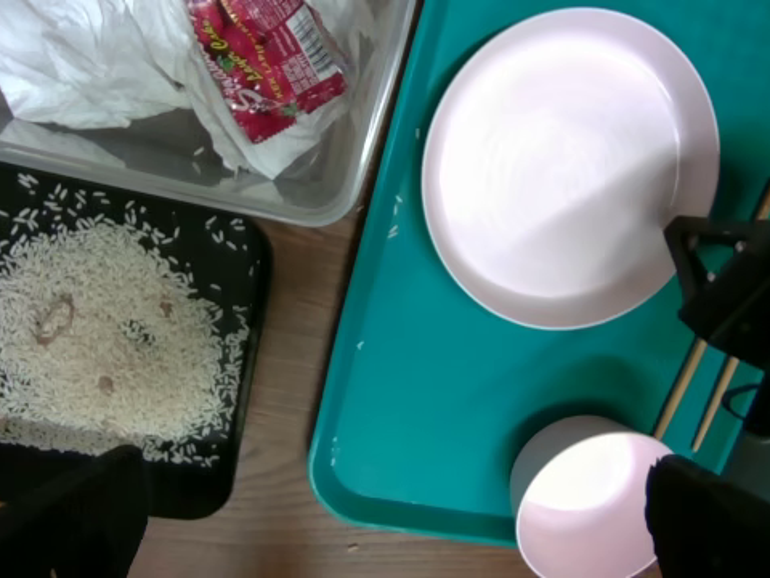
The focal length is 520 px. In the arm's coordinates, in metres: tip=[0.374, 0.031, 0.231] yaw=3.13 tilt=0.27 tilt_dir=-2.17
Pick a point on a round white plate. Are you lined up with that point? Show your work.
Round white plate: pixel (571, 150)
Going straight down, the gripper lands at: (340, 259)
Error right in the picture ≈ 0.144 m
Error up in the picture ≈ 0.069 m
Picture right, in the arm's axes = (cos(yaw), sin(yaw)) = (cos(3.13), sin(3.13)) = (-1.000, 0.012)
Picture up, in the arm's axes = (-sin(yaw), cos(yaw)) = (-0.012, -1.000)
Move = error right · picture right + error up · picture up = 0.144 · (-1.000, 0.012) + 0.069 · (-0.012, -1.000) = (-0.145, -0.067) m
New position = tip + move = (0.374, 0.031) + (-0.145, -0.067) = (0.229, -0.036) m
Distance to move = √((-0.145)² + (-0.067)²) = 0.160 m
Lined up (within 0.02 m)? 0.160 ≥ 0.02, so no
